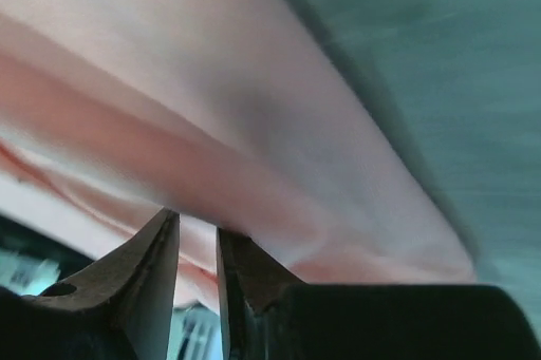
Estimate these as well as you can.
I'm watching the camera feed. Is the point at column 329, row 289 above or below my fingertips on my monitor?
below
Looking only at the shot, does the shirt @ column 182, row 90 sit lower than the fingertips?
no
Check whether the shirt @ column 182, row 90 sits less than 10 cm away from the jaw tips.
yes
